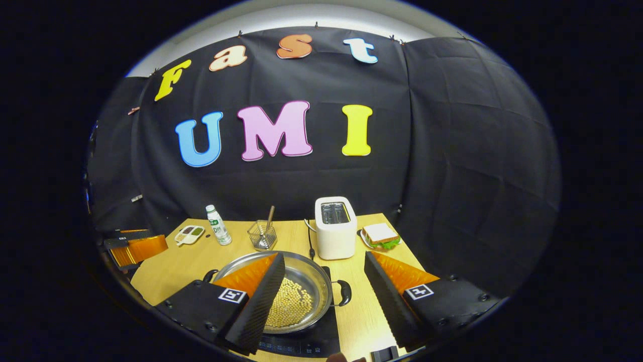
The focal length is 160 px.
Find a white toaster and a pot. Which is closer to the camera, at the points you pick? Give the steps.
White toaster: pixel (335, 219), depth ≈ 49.4 cm
Pot: pixel (304, 272), depth ≈ 34.3 cm
Comparison: 34.3 < 49.4
Closer to the camera: pot
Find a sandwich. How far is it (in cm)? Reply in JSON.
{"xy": [380, 237], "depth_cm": 51.9}
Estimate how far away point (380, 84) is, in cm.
73.0
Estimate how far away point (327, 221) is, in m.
0.487
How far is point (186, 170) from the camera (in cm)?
70.4
